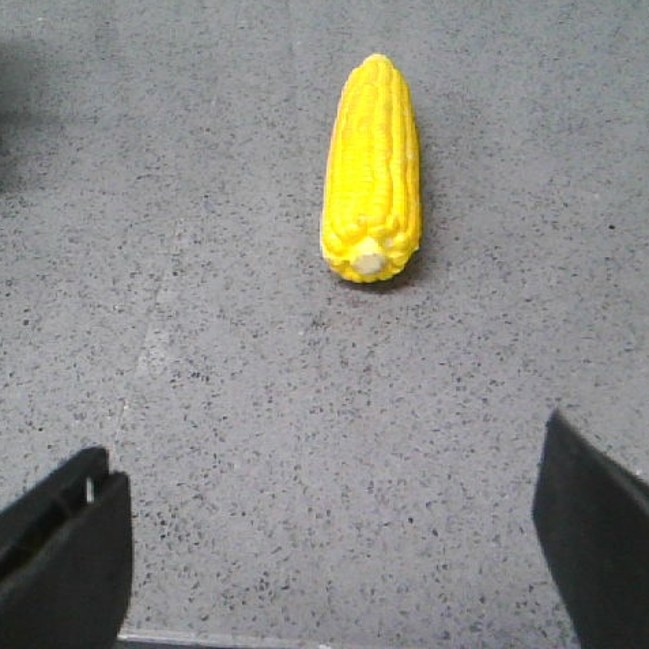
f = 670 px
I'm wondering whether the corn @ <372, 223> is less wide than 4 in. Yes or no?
Yes
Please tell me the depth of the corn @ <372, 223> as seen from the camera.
About 12.1 in
